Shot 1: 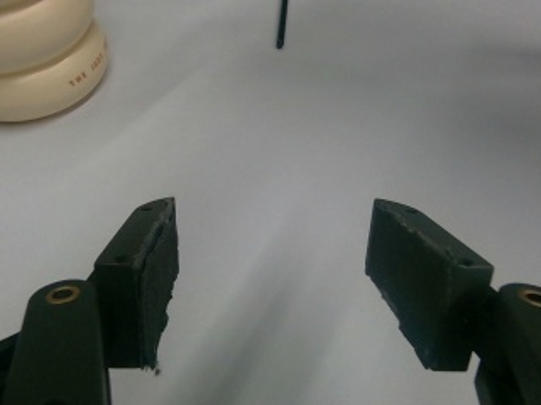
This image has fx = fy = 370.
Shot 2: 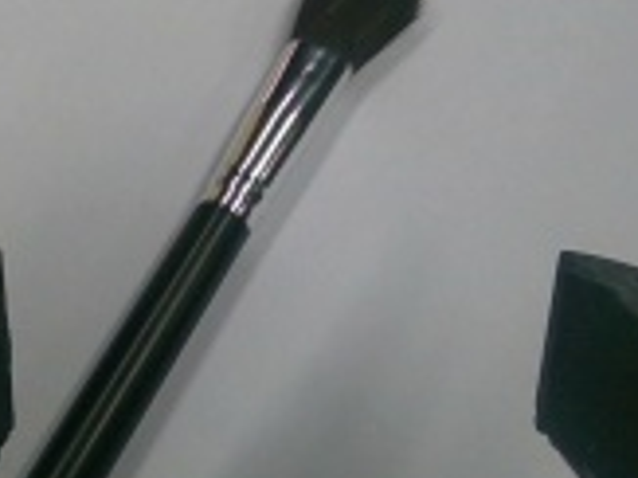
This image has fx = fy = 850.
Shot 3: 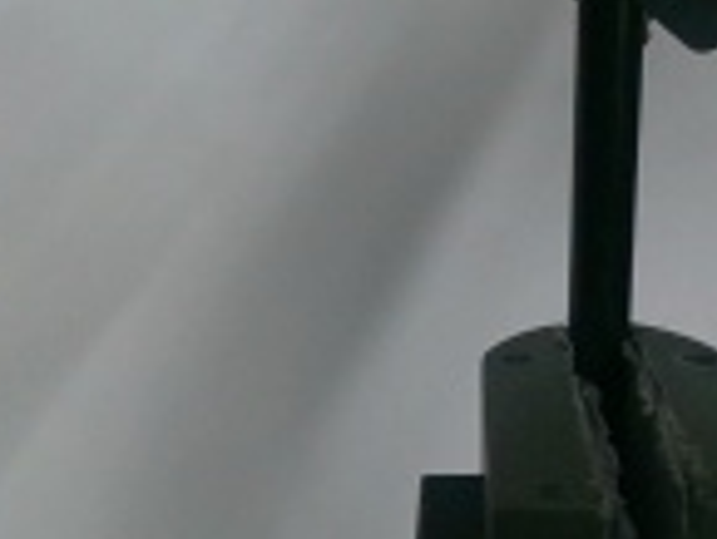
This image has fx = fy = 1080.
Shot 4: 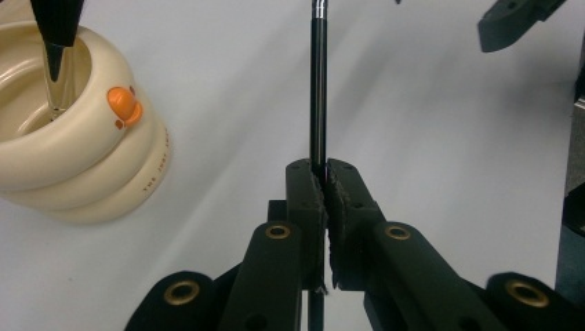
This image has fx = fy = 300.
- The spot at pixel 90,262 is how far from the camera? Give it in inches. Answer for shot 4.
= 8.3
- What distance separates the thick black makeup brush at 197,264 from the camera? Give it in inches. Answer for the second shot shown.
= 6.3
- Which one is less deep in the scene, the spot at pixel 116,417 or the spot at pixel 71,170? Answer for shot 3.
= spot at pixel 116,417
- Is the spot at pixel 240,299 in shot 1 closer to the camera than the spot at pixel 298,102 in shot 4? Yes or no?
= Yes
